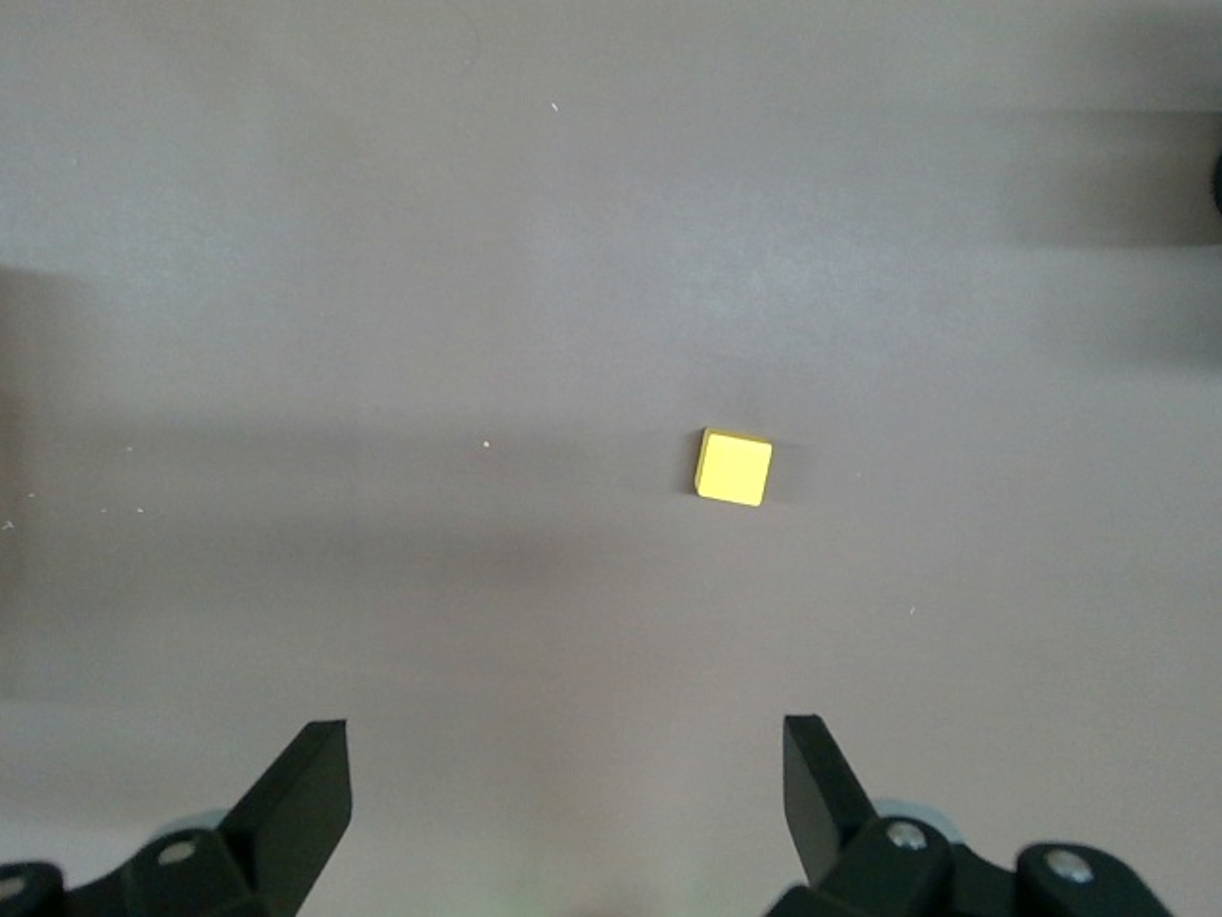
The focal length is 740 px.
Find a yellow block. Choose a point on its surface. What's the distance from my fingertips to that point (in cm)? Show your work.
Where the fingertips would meet: at (567, 730), depth ≈ 16.4 cm
Yellow block: at (732, 472), depth ≈ 57.4 cm
Forward = object depth - fingertip depth = 57.4 - 16.4 = 41.0 cm
Right of the fingertips ≈ 10.1 cm
Down from the fingertips ≈ -5.1 cm
Total distance = sqrt(forward^2 + right^2 + down^2) = sqrt(41.0^2 + 10.1^2 + (-5.1)^2) = 42.5 cm
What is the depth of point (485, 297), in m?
0.605
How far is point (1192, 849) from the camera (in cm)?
66.1
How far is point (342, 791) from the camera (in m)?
0.160
